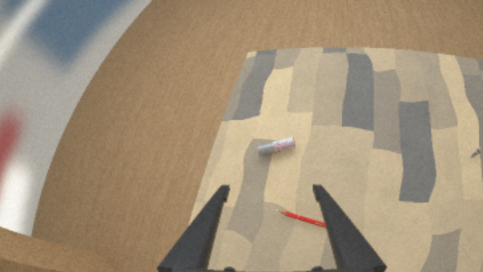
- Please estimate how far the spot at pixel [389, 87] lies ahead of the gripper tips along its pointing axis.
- Around 28.1 centimeters
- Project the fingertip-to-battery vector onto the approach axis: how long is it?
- Around 23.7 centimeters
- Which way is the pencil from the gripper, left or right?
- Right
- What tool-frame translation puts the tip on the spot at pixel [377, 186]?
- Right 18.1 centimeters, down 10.0 centimeters, forward 14.8 centimeters
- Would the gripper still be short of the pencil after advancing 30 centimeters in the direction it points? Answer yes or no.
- No
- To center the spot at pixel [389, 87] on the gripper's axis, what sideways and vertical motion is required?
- Right 24.9 centimeters, up 4.8 centimeters
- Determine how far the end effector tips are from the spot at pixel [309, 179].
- Around 23.2 centimeters
